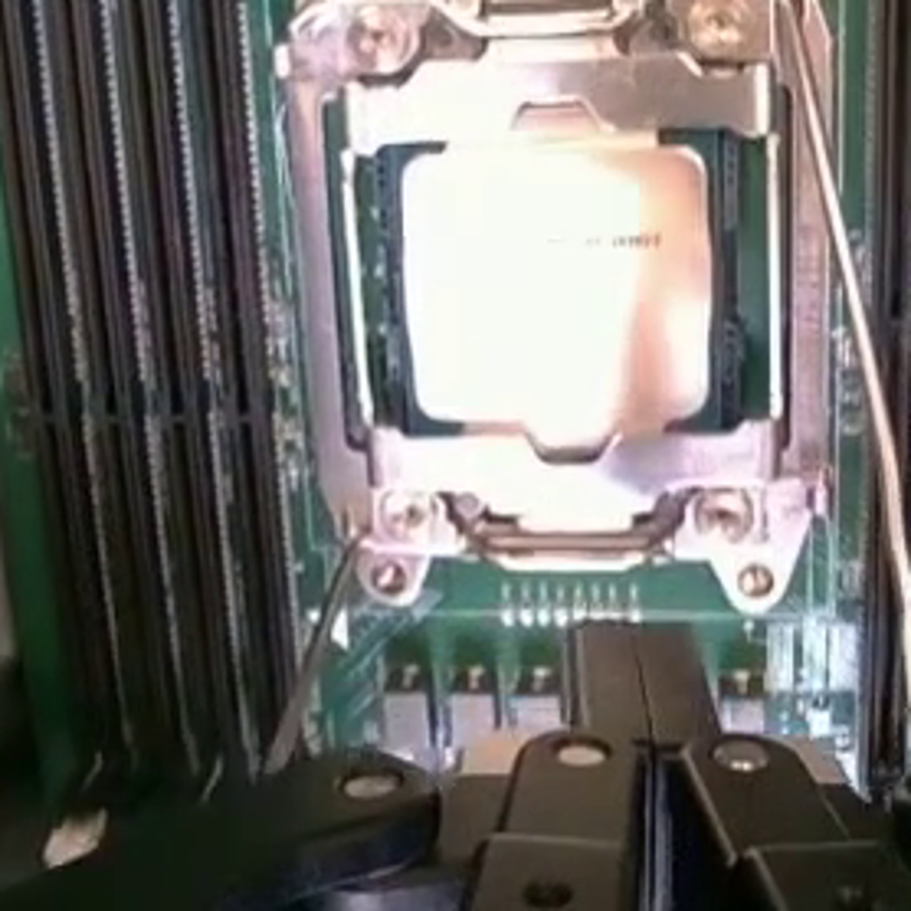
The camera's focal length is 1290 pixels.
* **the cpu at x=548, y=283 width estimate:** 4.4 cm.
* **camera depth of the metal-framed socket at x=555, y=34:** 17.6 cm.
